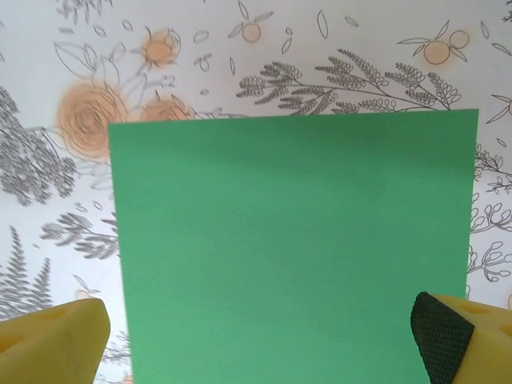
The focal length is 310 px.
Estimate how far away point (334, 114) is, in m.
0.157
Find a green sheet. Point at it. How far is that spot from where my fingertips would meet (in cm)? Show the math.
Where the fingertips would meet: at (262, 310), depth: about 9.3 cm
Green sheet: at (283, 240), depth: about 16.9 cm
Ahead = object depth - fingertip depth = 16.9 - 9.3 = 7.6 cm
Right of the fingertips: about 1.2 cm
Down from the fingertips: about -0.9 cm
Distance = sqrt(ahead^2 + right^2 + down^2) = sqrt(7.6^2 + 1.2^2 + (-0.9)^2) = 7.7 cm
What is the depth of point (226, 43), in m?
0.157
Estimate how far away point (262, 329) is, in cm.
17.8
